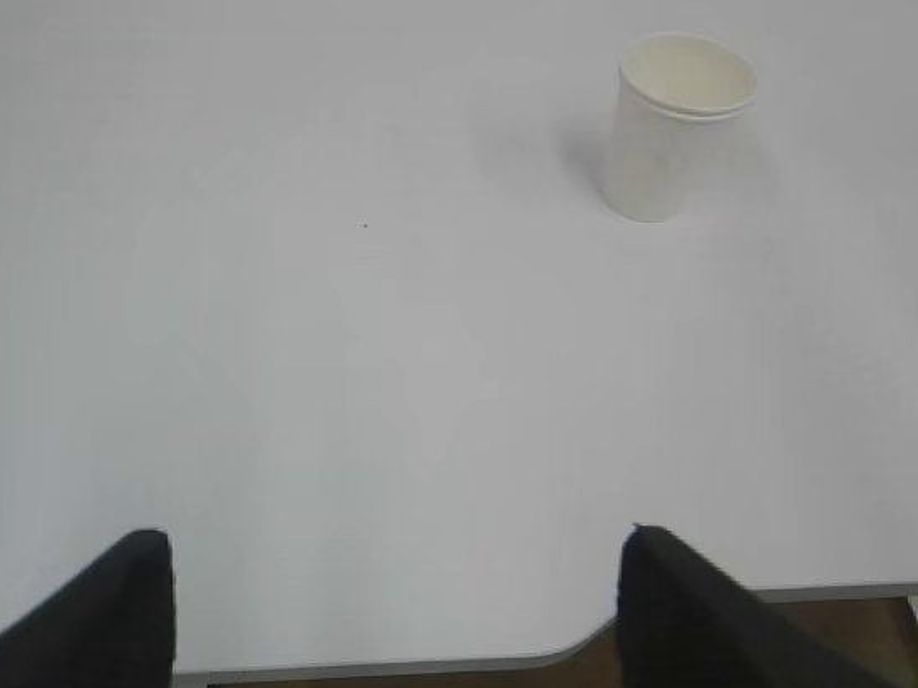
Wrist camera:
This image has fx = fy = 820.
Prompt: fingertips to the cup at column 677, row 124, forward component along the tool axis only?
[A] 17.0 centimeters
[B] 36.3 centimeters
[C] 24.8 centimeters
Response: [B]

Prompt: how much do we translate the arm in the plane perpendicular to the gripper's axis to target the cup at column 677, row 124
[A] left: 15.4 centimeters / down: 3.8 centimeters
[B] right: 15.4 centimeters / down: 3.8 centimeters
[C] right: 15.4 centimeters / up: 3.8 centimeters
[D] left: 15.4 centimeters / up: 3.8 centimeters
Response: [C]

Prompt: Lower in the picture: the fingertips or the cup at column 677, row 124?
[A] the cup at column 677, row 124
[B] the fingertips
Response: [B]

